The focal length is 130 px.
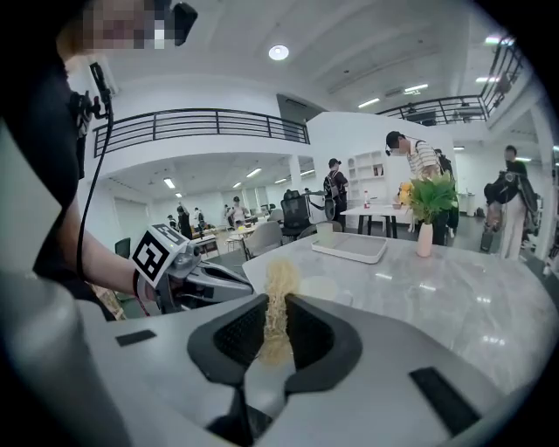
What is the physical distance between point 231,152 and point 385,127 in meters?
3.693

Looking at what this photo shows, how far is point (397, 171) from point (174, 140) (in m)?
4.874

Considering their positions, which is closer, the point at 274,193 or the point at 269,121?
the point at 269,121

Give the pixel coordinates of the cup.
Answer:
(319, 287)

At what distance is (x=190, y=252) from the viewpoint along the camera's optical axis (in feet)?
0.633

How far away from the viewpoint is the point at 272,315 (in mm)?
95

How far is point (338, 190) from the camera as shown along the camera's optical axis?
2.508 metres

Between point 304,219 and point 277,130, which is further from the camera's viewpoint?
point 277,130

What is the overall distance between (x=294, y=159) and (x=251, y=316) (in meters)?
4.196

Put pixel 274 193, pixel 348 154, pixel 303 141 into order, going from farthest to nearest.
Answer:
pixel 274 193
pixel 303 141
pixel 348 154

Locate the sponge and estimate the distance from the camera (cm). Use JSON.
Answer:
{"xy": [276, 306], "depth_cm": 9.7}

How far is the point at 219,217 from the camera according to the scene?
5.271 meters

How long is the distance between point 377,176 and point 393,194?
1.825ft

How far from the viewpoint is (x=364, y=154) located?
273.1cm

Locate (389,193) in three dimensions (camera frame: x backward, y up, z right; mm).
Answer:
(-2486, 801, 2562)

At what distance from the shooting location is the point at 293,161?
144.98 inches

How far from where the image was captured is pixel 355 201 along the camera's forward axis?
3214 mm

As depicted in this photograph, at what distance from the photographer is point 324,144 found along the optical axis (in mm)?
3455

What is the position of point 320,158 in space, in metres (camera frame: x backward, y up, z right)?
(-3.688, 2.134, 1.251)
